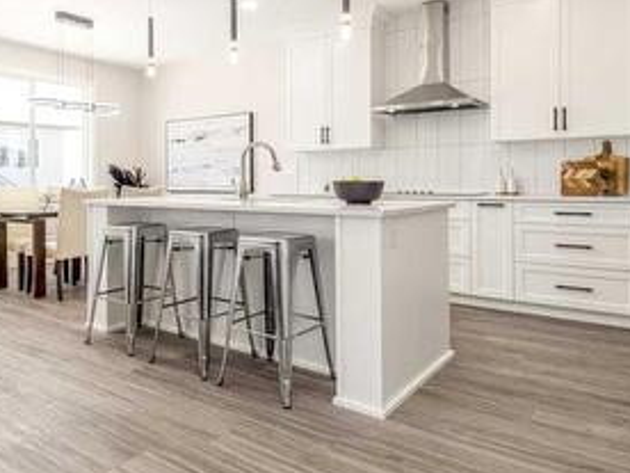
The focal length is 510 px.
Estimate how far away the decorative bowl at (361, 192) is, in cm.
238.9
